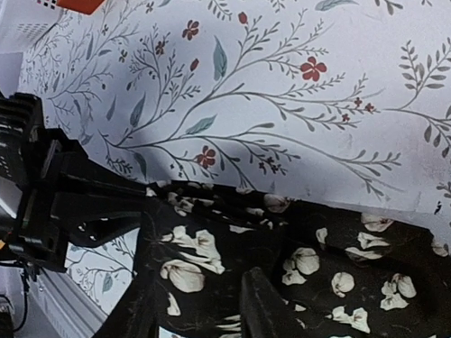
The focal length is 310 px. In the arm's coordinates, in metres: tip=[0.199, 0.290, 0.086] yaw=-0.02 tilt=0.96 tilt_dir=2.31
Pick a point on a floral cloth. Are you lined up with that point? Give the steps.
Floral cloth: at (212, 257)
Spot straight below the gripper: (274, 254)
Gap right in the picture ≈ -0.017 m
Gap up in the picture ≈ 0.001 m
Picture right, in the arm's axes = (cos(yaw), sin(yaw)) = (cos(-0.02), sin(-0.02)) = (1.000, -0.020)
Picture up, in the arm's axes = (-sin(yaw), cos(yaw)) = (0.020, 1.000)
Move = gap right × picture right + gap up × picture up = -0.017 × (1.000, -0.020) + 0.001 × (0.020, 1.000) = (-0.017, 0.001) m
New position = tip + move = (0.199, 0.290) + (-0.017, 0.001) = (0.182, 0.291) m
Length of the move = √((-0.017)² + 0.001²) = 0.017 m
Lined up (within 0.02 m)? 0.017 < 0.02, so yes
